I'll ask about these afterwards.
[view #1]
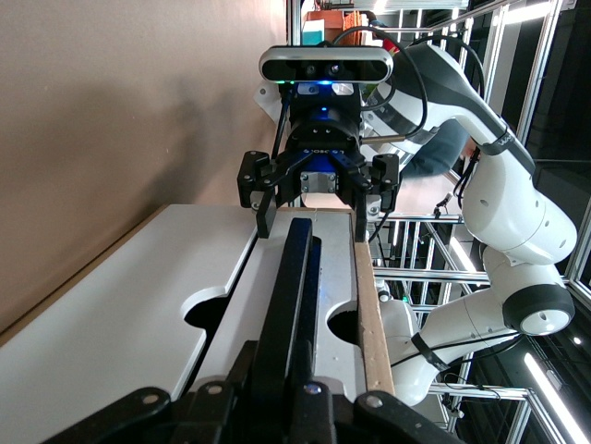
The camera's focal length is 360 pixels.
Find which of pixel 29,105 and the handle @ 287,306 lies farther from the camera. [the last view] Probably pixel 29,105.
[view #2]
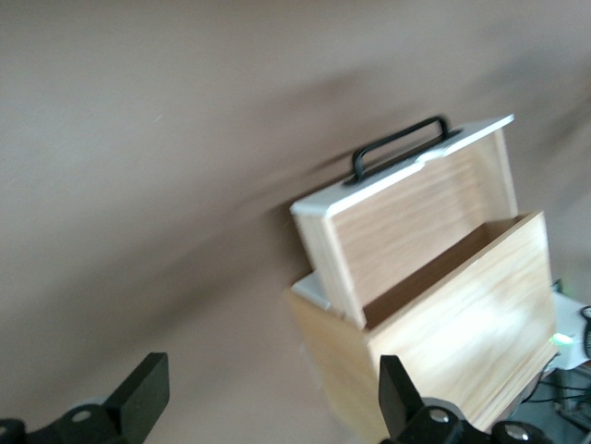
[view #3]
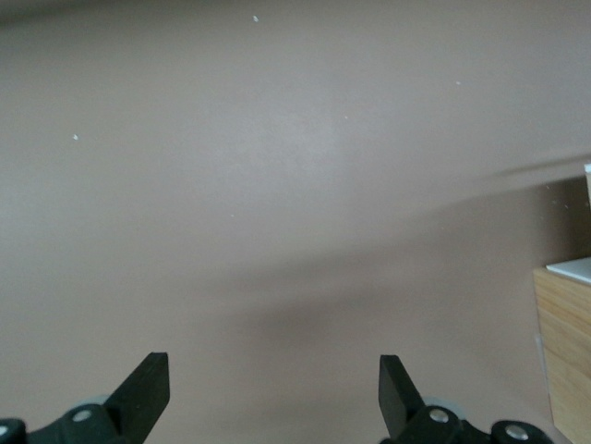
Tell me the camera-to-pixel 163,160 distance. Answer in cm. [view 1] 37.5 cm from the camera.
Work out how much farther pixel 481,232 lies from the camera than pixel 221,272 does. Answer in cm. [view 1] 28.7 cm behind.
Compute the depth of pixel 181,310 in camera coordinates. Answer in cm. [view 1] Maybe 21.4 cm.
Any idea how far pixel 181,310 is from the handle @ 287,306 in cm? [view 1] That's roughly 8.4 cm.
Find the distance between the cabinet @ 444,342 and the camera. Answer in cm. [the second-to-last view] Around 43.2 cm.
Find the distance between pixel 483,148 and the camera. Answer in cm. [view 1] I'd say 48.6 cm.
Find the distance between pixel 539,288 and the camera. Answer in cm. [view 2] It's 52.3 cm away.
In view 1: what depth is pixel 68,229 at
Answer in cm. Close to 24.1 cm.
